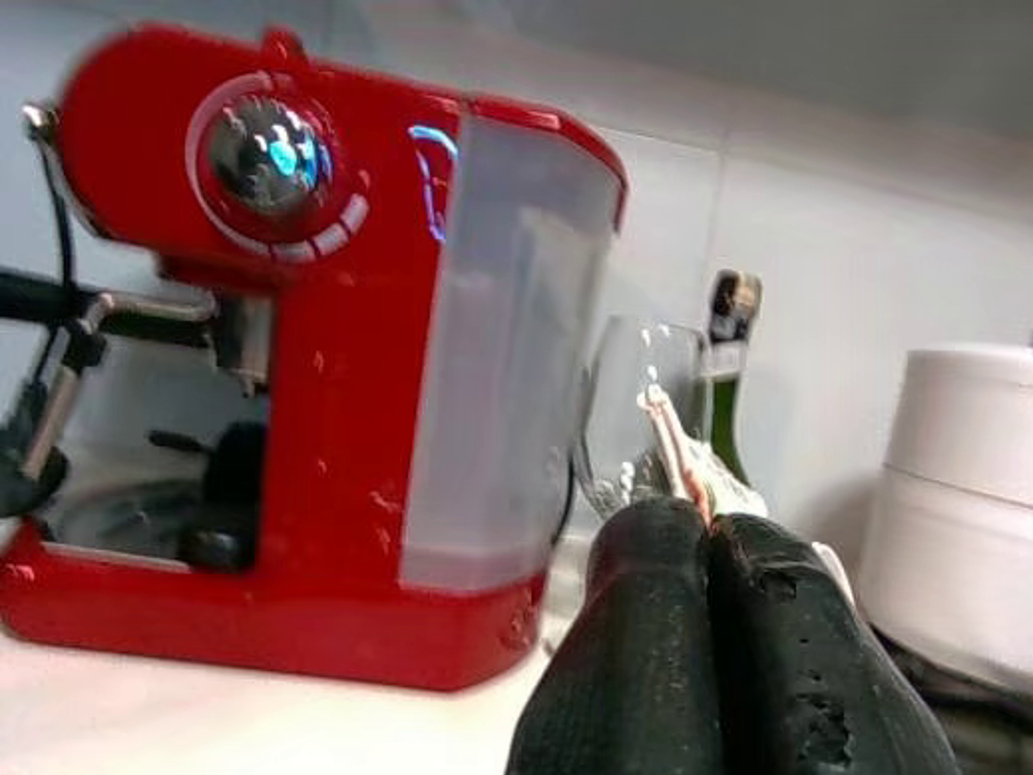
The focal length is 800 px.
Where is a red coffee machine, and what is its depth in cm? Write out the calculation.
Position in the image: (395, 240)
Edges: (264, 669), (336, 63)
Size in pixels = √((336 − 264)² + (669 − 63)²) = 610 px
True size ≈ 26.8 cm
Depth = focal length × true size ÷ size in pixels = 800 × 26.8 ÷ 610 = 35.1 cm
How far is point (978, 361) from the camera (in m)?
0.420
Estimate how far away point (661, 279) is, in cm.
59.4
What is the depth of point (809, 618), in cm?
6.8
